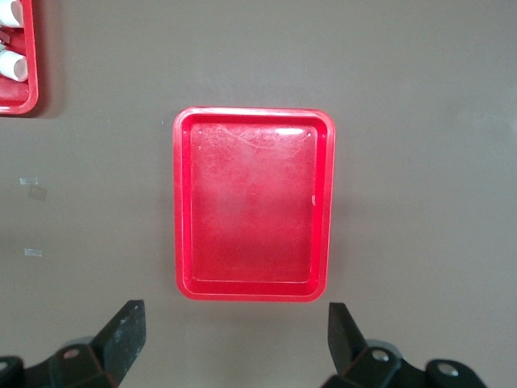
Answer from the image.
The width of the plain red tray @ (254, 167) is 267 mm.
